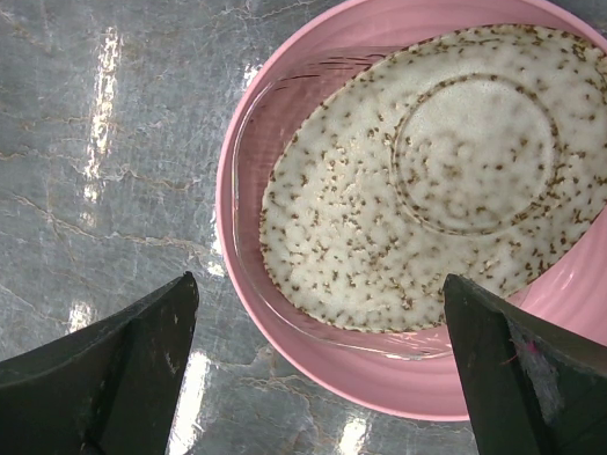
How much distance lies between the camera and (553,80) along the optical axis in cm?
16.2

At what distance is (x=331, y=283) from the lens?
0.756 ft

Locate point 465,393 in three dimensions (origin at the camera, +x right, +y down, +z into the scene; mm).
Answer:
(46, 47, 127)

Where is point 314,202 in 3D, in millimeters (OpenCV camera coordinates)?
(6, -12, 223)

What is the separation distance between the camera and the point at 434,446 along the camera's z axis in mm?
255

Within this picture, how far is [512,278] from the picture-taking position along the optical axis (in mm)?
184

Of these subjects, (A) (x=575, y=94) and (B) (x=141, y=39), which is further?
(B) (x=141, y=39)

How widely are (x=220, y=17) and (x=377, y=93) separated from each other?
99mm

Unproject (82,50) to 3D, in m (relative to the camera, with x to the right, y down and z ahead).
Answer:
(-0.126, -0.101, 0.263)

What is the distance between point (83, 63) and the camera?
265mm

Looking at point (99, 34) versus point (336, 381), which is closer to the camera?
point (336, 381)

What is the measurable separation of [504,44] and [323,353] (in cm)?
16.7

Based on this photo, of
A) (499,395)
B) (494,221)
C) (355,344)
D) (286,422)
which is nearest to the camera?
(499,395)

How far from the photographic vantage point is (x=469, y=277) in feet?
0.650

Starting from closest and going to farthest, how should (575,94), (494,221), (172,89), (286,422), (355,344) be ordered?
(575,94) < (494,221) < (355,344) < (172,89) < (286,422)

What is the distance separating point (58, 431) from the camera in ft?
0.244

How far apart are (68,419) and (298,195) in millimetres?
159

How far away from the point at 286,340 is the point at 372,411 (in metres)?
0.073

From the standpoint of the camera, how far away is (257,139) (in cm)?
22.0

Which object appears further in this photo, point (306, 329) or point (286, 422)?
point (286, 422)

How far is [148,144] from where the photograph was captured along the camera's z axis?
10.41 inches

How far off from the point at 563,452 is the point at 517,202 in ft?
0.410

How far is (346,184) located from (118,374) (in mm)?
142
